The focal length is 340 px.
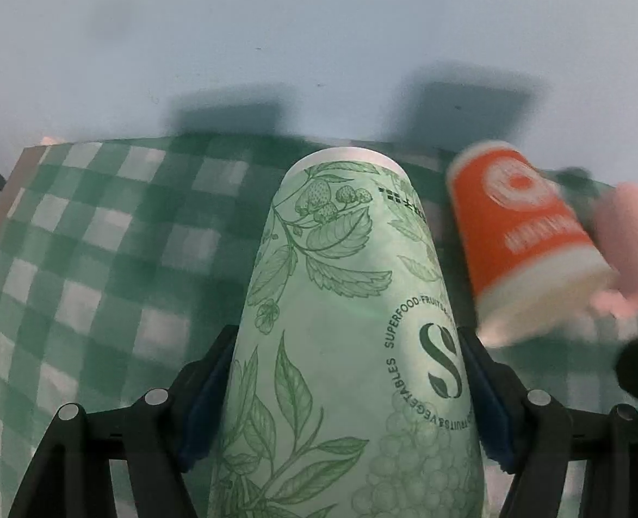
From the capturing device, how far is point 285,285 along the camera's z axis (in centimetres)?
8.7

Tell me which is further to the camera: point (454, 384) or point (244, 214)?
point (244, 214)

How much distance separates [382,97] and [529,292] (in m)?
0.16

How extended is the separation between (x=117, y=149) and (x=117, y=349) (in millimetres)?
160

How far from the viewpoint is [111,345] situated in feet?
0.54

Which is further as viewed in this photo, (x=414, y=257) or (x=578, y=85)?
(x=578, y=85)

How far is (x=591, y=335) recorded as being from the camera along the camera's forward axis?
0.18 meters

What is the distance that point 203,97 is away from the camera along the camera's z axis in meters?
0.21

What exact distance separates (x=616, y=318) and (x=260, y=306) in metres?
0.28

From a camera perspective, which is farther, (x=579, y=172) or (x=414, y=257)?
(x=579, y=172)

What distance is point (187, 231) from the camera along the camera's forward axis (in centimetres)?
20.1

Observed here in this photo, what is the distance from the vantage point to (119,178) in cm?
21.5

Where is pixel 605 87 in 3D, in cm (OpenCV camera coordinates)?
(21.1, -12.7, 15.5)

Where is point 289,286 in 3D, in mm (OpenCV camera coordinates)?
(-8, 7, 86)

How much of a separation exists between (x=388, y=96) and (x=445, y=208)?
0.09 metres

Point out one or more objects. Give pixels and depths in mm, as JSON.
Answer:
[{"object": "green paper cup", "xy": [348, 364], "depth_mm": 70}, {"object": "green checked tablecloth", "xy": [75, 282], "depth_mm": 179}]

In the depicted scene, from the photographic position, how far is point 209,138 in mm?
235

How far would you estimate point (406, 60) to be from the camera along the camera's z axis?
17.6cm
